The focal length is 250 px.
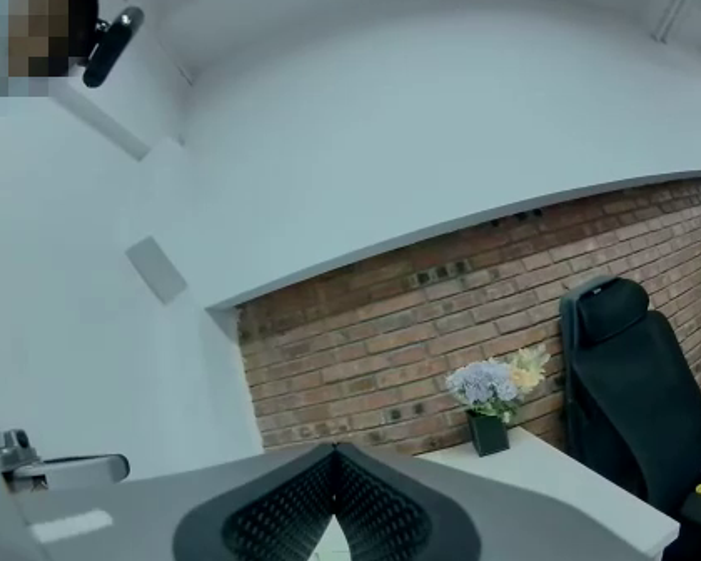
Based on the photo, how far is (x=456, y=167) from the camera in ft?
2.477

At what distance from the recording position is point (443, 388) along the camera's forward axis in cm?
71.4

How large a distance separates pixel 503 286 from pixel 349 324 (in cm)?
52.8

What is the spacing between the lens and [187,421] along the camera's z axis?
61.5 centimetres

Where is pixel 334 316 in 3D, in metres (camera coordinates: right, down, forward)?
(-0.054, 0.122, 0.851)

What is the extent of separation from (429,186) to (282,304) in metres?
0.638

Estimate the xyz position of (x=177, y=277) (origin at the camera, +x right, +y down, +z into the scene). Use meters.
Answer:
(-0.577, -0.023, 0.742)

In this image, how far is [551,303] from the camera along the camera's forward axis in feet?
2.356

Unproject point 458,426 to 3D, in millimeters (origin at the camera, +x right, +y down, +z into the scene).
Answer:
(342, 442, 667)

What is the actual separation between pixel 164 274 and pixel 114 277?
0.164 m

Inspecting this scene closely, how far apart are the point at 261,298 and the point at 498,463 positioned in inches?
36.32

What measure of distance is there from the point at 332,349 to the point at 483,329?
0.495 m

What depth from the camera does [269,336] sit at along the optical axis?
34.49 inches

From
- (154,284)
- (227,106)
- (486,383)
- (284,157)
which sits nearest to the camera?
(486,383)

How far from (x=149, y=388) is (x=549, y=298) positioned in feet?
4.294

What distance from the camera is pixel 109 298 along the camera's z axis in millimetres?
570

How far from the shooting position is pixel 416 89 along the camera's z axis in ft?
2.876

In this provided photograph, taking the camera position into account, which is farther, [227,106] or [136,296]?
[227,106]

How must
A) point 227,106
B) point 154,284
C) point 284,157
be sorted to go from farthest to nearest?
point 227,106
point 284,157
point 154,284

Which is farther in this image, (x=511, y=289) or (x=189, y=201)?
(x=189, y=201)

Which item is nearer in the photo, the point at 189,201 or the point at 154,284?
the point at 154,284

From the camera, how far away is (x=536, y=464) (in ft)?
1.286

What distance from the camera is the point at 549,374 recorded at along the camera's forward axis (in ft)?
2.143
